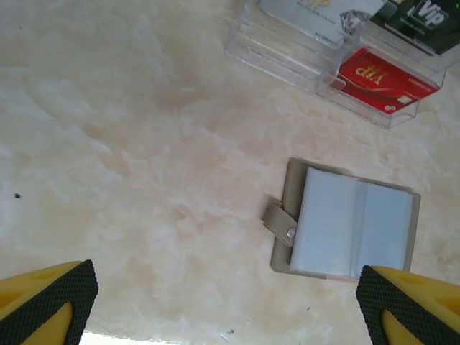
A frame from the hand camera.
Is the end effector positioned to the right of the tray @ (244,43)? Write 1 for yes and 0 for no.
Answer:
0
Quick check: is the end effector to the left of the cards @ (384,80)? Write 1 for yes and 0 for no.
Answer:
1
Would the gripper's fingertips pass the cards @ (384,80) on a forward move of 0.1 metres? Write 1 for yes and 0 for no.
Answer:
0
